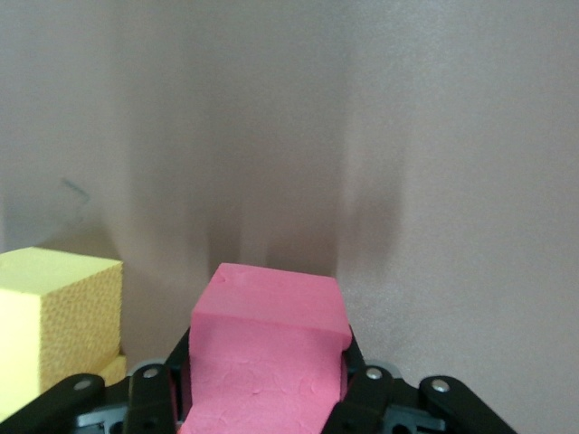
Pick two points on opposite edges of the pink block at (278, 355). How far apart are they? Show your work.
True size ~ 5.5 cm
Edges: (190, 347), (341, 361)
Size in the image = sqrt((341 - 190)**2 + (361 - 347)**2) = 152 px
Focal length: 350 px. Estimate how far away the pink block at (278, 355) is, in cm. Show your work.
Depth = focal length * true size / size in the image = 350 * 5.5 / 152 = 12.7 cm
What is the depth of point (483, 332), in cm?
18.5
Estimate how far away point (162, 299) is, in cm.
20.7
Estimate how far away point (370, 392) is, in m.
0.104
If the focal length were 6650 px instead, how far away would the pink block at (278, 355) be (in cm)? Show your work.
Depth = focal length * true size / size in the image = 6650 * 5.5 / 152 = 240.6 cm
